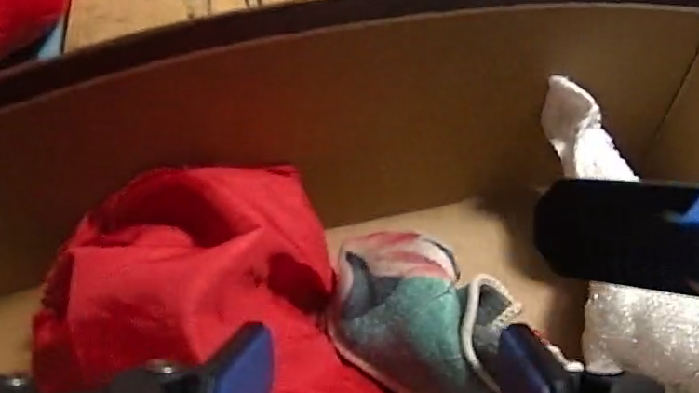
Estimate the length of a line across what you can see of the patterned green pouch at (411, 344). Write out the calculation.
Actual size ≈ 4.1 cm
Endpoints: (383, 386), (459, 273)
Size in the image = √((459 - 383)² + (386 - 273)²) = 136 px
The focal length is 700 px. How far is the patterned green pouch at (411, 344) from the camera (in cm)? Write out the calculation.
Distance = focal length · actual size / size in the image = 700 · 4.1 / 136 = 21.1 cm
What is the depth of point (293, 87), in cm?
23.1
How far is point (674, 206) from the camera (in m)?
0.106
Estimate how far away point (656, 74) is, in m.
0.272
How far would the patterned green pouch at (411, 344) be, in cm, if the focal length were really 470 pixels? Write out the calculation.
Distance = focal length · actual size / size in the image = 470 · 4.1 / 136 = 14.2 cm
